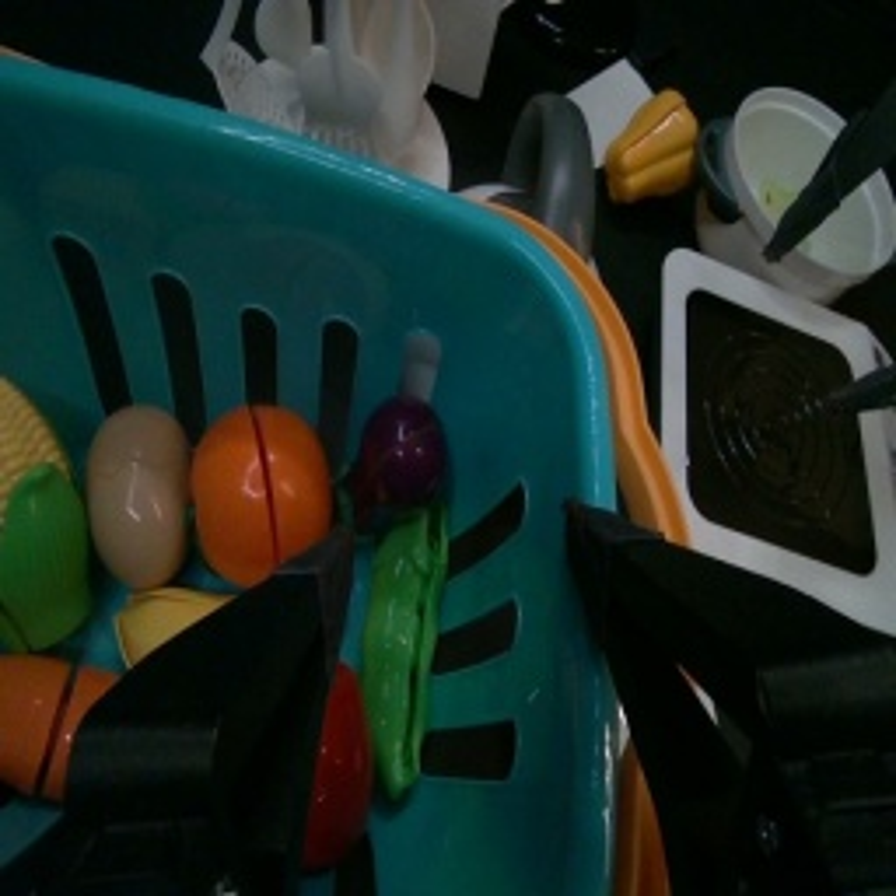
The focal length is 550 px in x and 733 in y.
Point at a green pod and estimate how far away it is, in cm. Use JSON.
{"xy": [411, 558], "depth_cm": 23.1}
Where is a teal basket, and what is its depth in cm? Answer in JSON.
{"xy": [197, 264], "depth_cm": 19.2}
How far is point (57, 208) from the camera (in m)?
0.18
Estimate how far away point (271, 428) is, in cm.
21.3
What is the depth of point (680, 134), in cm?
33.9
